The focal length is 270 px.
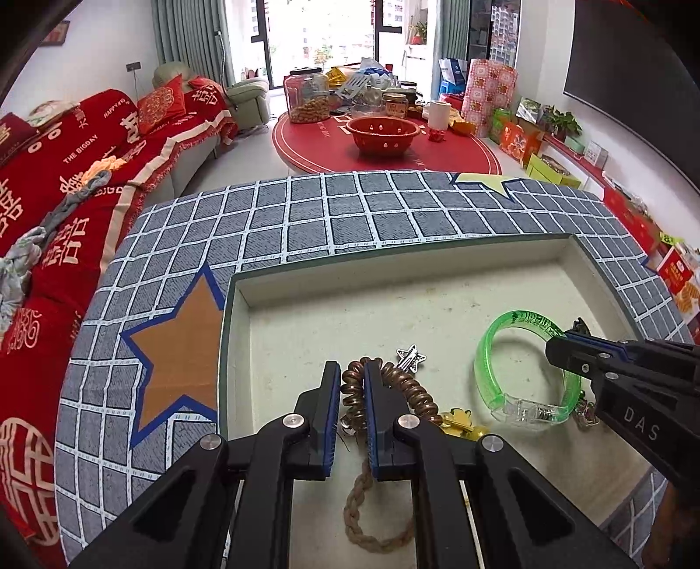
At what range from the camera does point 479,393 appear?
12.9 cm

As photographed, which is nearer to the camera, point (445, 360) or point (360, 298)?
point (445, 360)

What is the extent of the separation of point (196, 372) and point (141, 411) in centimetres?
5.5

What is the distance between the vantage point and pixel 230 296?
0.149 m

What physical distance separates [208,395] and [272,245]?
0.133 m

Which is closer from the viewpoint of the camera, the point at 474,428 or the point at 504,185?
the point at 474,428

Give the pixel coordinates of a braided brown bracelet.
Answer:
[363, 517]

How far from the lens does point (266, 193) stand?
0.279 m

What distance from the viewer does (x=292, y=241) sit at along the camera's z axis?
0.223m

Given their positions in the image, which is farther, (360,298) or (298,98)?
(298,98)

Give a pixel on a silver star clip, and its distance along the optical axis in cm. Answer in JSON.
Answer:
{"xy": [411, 357], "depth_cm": 15.1}

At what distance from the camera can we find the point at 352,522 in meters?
0.096

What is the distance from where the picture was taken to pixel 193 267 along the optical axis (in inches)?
8.29

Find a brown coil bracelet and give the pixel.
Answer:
(411, 390)

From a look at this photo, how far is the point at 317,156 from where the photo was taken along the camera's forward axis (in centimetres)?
59.7

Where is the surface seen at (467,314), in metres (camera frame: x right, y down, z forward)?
(0.078, 0.010, 0.173)

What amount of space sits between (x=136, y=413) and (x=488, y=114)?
2675 millimetres

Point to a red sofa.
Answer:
(66,175)

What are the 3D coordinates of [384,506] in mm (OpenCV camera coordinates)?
(16, 102, 104)

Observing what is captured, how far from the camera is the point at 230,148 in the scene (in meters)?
1.778

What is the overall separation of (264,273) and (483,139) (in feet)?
8.282

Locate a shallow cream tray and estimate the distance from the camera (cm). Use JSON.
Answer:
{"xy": [438, 245], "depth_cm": 17.2}

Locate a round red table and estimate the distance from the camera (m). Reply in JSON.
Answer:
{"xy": [453, 155], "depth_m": 0.611}
